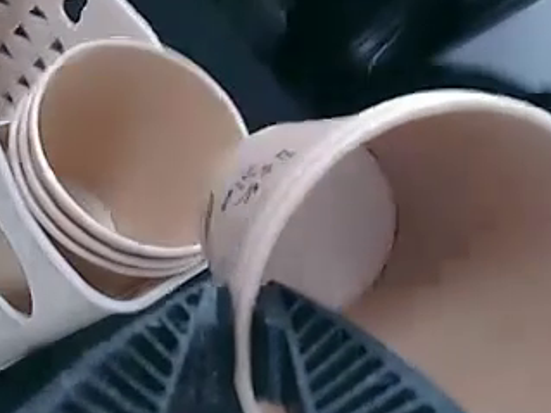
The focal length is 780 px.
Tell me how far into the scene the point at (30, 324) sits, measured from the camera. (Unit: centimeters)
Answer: 29.1
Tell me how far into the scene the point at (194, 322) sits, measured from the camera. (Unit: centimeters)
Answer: 11.5
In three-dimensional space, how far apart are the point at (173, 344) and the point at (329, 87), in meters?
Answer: 1.036
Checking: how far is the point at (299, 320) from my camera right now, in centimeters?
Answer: 11.7
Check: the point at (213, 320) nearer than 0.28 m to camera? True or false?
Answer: True.
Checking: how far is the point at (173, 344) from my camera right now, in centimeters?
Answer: 11.0
